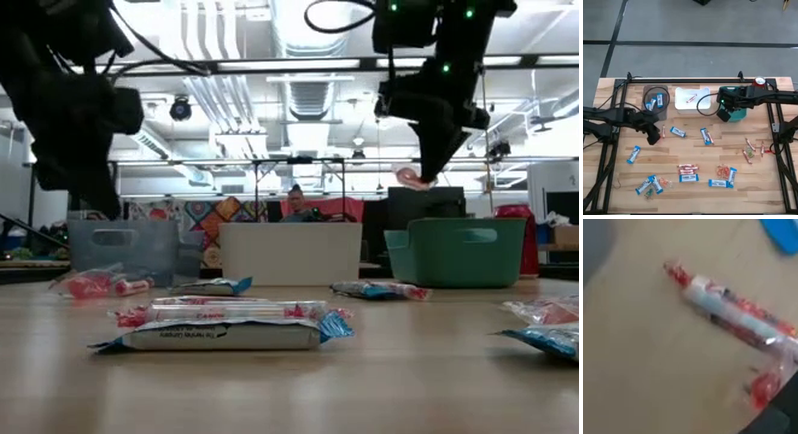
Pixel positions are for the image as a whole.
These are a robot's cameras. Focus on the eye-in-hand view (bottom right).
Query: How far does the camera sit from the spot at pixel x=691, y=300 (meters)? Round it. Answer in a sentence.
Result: The range from the camera to the spot at pixel x=691, y=300 is 0.18 meters.
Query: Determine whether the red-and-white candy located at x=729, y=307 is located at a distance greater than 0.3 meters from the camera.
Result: no
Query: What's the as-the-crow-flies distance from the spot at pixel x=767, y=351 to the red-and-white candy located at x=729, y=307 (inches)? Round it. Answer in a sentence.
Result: The segment joining the spot at pixel x=767, y=351 and the red-and-white candy located at x=729, y=307 has a length of 1 inch.
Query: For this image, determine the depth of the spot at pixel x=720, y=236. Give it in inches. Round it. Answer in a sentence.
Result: The range from the camera to the spot at pixel x=720, y=236 is 7 inches.
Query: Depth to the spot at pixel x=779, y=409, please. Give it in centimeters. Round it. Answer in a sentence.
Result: Seen from the camera, the spot at pixel x=779, y=409 lies at a depth of 7 centimeters.
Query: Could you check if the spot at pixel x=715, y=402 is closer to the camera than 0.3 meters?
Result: yes
